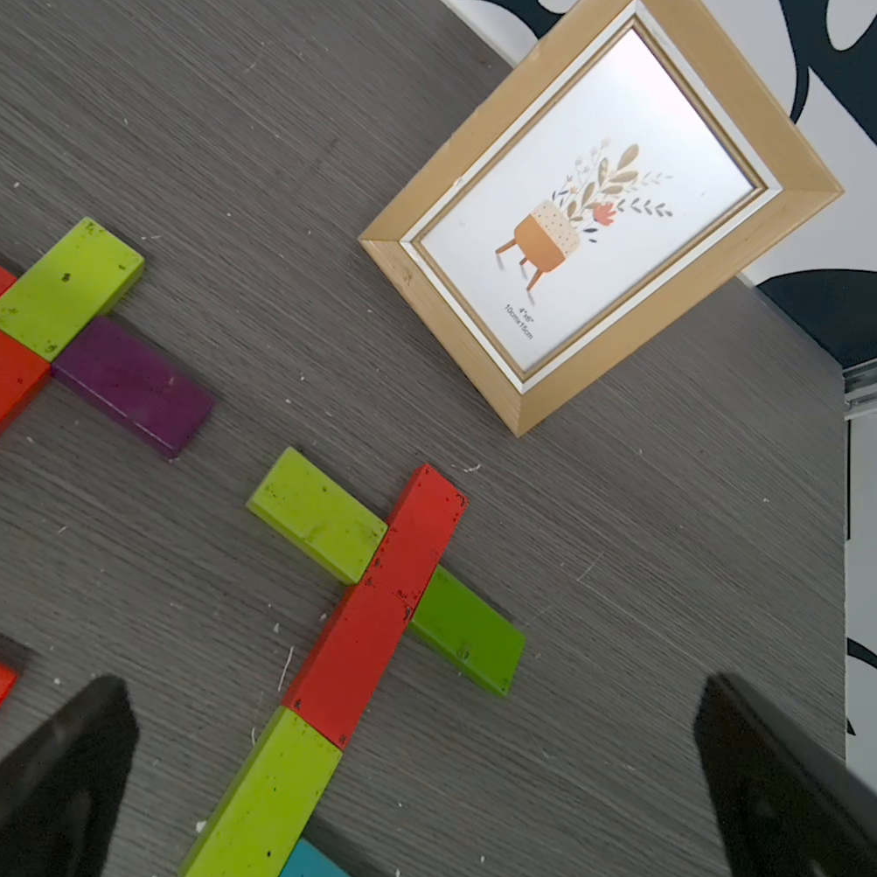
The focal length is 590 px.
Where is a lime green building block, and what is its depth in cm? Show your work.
Pixel: (256, 827)
Endpoints: (227, 792), (300, 836)
Apparent size = √((300 − 227)² + (836 − 792)²) = 85 px
Actual size ≈ 3.2 cm
Distance = focal length × actual size ÷ apparent size = 590 × 3.2 ÷ 85 = 22.2 cm
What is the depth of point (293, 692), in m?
0.238
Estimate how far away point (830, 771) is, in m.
0.070
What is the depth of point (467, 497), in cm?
30.4
